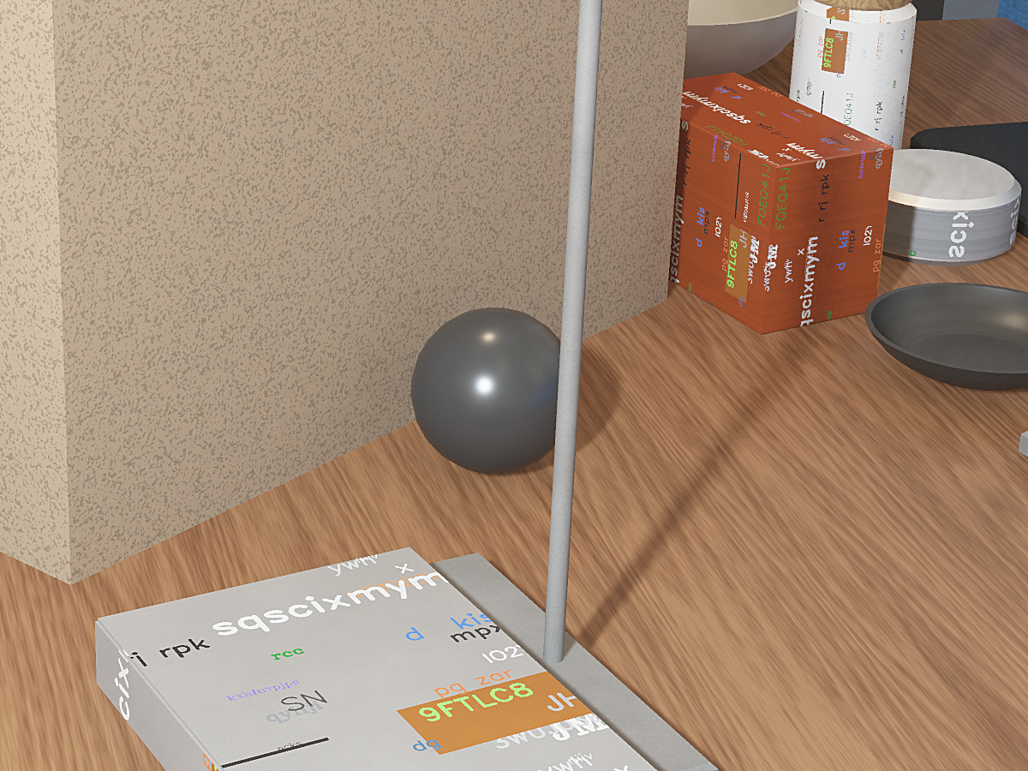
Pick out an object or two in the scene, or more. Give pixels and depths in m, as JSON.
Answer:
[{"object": "bowl", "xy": [956, 332], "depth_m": 1.157}, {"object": "box", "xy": [775, 206], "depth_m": 1.130}]

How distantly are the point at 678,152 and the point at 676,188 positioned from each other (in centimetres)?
1.8

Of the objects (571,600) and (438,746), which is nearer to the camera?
(438,746)

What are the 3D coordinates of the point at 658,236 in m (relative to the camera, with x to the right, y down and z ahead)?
(0.067, -0.070, 1.167)

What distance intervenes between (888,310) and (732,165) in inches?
3.84

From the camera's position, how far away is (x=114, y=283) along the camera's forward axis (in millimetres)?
885

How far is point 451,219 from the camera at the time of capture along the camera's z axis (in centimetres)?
103.4

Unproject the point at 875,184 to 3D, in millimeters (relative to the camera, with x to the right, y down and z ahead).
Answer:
(167, -93, 1157)

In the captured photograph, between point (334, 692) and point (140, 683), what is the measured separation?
6.4 cm

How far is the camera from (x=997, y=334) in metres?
1.156

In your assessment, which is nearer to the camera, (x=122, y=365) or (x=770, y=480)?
(x=122, y=365)

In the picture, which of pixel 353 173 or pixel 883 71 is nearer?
pixel 353 173

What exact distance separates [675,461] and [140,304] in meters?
0.247

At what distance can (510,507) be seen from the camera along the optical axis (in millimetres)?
984

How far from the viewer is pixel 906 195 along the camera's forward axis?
1237 millimetres

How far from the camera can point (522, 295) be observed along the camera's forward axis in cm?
109.1

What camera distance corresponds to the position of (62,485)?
35.33 inches

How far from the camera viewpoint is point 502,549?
952 mm
